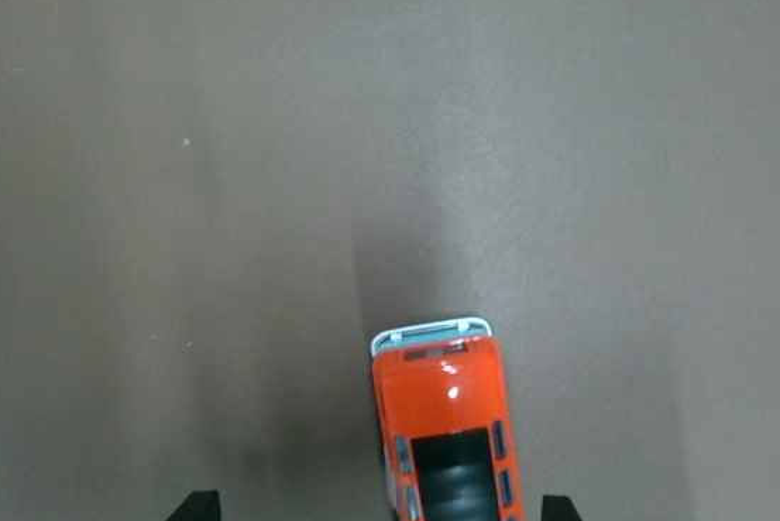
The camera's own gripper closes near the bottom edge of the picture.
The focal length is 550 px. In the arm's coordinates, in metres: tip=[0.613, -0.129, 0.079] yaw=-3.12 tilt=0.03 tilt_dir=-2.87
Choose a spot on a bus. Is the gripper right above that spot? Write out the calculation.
Bus: pixel (452, 499)
Where the gripper would land: (389, 466)
Offset right in the picture ≈ 0.022 m
Offset up in the picture ≈ -0.010 m
Picture right, in the arm's axes = (cos(yaw), sin(yaw)) = (cos(-3.12), sin(-3.12)) = (-1.000, -0.022)
Picture up, in the arm's axes = (-sin(yaw), cos(yaw)) = (0.022, -1.000)
Move = offset right · picture right + offset up · picture up = 0.022 · (-1.000, -0.022) + (-0.010) · (0.022, -1.000) = (-0.022, 0.010) m
Target = tip + move = (0.613, -0.129) + (-0.022, 0.010) = (0.591, -0.119) m
Distance to move = √((-0.022)² + 0.010²) = 0.024 m
Lined up (within 0.02 m)? 0.024 ≥ 0.02, so no
